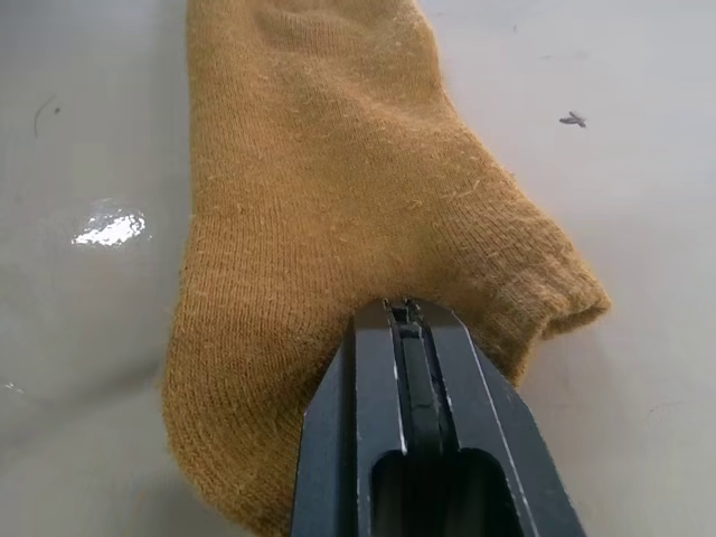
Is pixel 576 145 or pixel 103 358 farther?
pixel 576 145

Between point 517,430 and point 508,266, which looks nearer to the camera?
point 517,430

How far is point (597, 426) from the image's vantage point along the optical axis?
0.307ft

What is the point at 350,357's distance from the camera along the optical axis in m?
0.074

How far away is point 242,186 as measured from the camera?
109 mm

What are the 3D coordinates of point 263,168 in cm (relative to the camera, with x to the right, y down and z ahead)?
(-2.2, -2.5, 11.3)

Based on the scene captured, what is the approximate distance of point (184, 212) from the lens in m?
0.123

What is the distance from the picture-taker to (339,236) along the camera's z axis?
4.14 inches

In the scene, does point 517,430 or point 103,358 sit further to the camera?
point 103,358

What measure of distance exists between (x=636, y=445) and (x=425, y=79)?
4.22 inches

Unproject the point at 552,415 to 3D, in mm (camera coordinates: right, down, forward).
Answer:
(43, 31, 93)

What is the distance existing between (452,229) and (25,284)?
0.106 meters

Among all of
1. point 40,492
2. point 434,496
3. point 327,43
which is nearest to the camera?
point 434,496

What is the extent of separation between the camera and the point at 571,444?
3.58 inches

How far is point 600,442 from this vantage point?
92 mm

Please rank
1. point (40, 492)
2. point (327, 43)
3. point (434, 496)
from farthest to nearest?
point (327, 43) → point (40, 492) → point (434, 496)

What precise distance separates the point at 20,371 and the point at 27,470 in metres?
0.022

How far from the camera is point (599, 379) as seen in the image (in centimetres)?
9.8

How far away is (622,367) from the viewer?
0.100 metres

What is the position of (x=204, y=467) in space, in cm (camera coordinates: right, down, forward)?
(-2.5, 3.4, 7.6)

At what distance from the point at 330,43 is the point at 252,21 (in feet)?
0.091

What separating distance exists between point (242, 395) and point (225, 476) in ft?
0.046

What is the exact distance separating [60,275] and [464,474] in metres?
0.106
